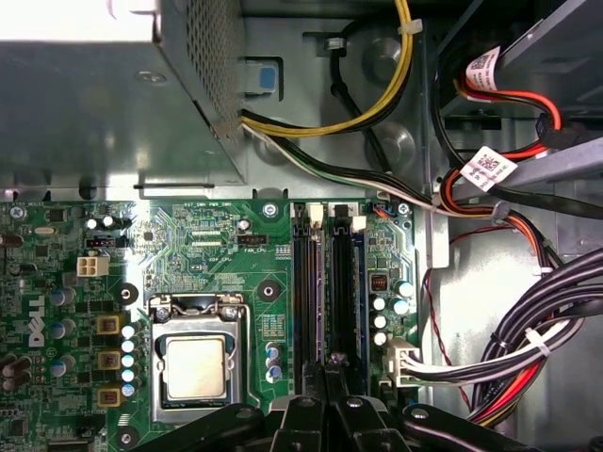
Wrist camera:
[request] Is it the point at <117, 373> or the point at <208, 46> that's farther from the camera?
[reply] The point at <117, 373>.
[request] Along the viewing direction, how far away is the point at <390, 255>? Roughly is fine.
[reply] Roughly 8 inches.
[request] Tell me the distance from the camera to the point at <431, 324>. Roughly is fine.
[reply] Roughly 8 inches.
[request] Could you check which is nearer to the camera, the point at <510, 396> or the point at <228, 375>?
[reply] The point at <510, 396>.
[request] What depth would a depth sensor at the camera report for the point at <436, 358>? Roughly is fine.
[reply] Roughly 8 inches.
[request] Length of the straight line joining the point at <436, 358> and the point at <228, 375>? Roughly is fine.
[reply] Roughly 5 inches.
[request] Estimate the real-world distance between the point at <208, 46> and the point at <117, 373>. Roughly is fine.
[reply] Roughly 7 inches.
